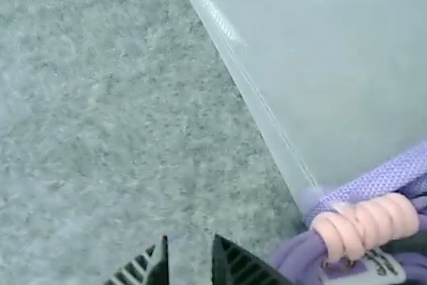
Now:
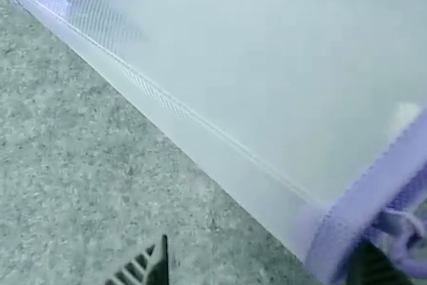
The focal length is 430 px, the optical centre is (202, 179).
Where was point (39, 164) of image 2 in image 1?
[149, 96]
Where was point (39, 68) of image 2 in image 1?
[151, 11]
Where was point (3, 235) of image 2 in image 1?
[116, 162]
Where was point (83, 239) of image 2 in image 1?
[192, 162]
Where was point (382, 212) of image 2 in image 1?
moved
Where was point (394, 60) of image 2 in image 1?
out of view
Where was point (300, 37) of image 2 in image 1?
out of view
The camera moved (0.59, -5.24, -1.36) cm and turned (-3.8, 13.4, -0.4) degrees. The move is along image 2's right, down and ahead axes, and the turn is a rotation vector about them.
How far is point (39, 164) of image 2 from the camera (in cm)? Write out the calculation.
Same point in image 1: (149, 96)
Lens distortion: small
Corrected for the turn = (149, 96) rotated by (3.8, -13.4, 0.4) degrees = (41, 59)
Parallax in y = 59 − 164 = -105 px
Pixels from centre = 59 − 179 = -120 px
Depth = (focal length × move down − pixels from centre × move ahead) / parallax = (430 × (-5.24) − (-120) × (-1.36)) / (-105) = (-2253.2 − 163.2) / (-105) = -2416.4 / (-105) = 23.0 cm
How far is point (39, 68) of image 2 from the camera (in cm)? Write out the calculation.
Same point in image 1: (151, 11)
Lens distortion: small
Corrected for the turn = (151, 11) rotated by (3.8, -13.4, 0.4) degrees = (42, -35)
Parallax in y = -35 − 68 = -103 px
Pixels from centre = -35 − 179 = -214 px
Depth = (focal length × move down − pixels from centre × move ahead) / parallax = (430 × (-5.24) − (-214) × (-1.36)) / (-103) = (-2253.2 − 291.04) / (-103) = -2544.24 / (-103) = 24.7 cm
